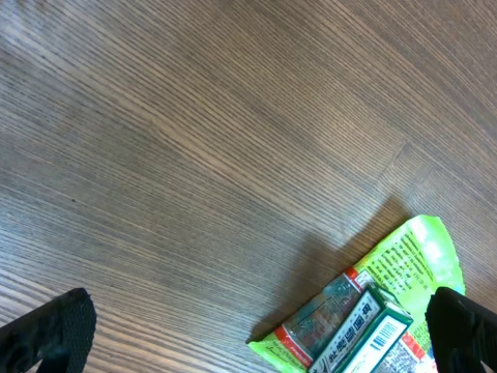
is the green packet at <410, 263> left of the jaws
[a] No
[b] Yes

[a] No

By how much should the gripper move forward to bring its tips level with the green packet at <410, 263>?
[a] 14.6 cm
[b] 152.5 cm
[c] 31.9 cm
[d] 69.7 cm

[a] 14.6 cm

